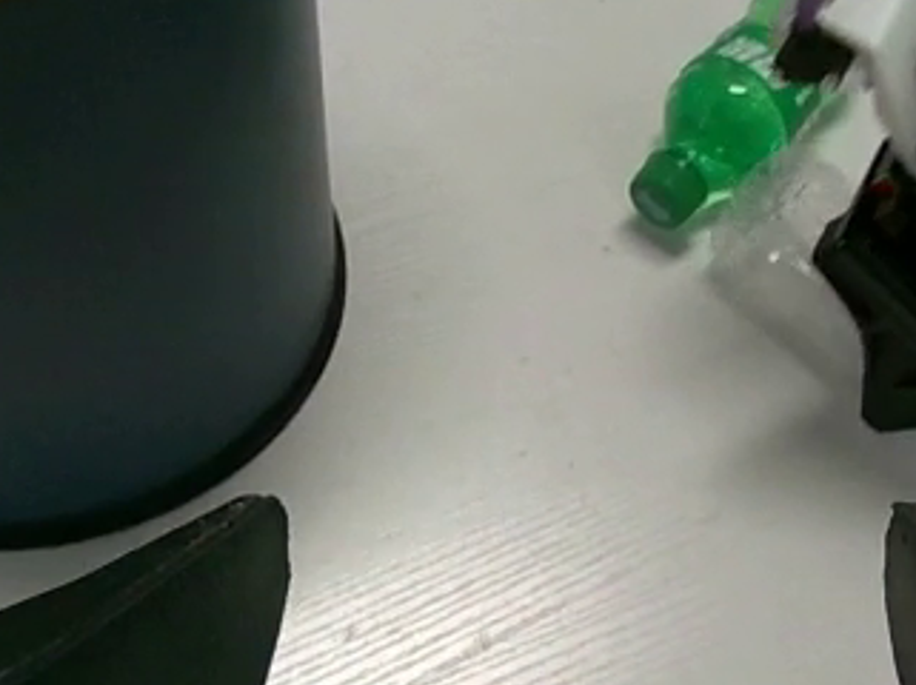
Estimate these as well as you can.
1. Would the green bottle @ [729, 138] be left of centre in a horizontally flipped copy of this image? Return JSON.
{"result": "yes"}
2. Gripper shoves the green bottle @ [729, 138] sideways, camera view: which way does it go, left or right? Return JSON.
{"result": "right"}
